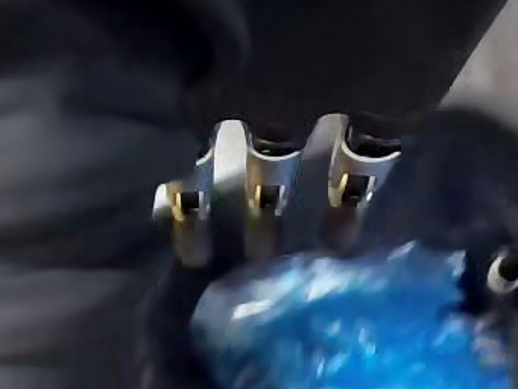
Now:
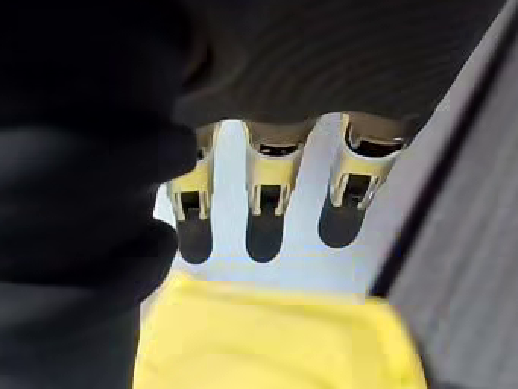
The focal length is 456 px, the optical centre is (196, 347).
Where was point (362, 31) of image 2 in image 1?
on the gripper
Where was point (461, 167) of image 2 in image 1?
hidden
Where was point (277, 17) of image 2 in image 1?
on the gripper
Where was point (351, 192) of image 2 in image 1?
on the gripper
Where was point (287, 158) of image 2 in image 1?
on the gripper
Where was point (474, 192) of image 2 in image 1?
hidden
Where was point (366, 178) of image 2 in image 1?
on the gripper
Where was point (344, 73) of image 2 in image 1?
on the gripper
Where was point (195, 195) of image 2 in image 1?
on the gripper
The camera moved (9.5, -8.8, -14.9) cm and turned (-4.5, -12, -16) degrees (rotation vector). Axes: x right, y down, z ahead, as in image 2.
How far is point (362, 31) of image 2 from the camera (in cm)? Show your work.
Same point in image 1: it moves with the camera, so can't triangulate
Depth by eye ≈ 6.6 cm
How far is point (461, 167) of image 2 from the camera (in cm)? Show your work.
Same point in image 1: hidden, so can't triangulate
Depth by eye ≈ 75.9 cm
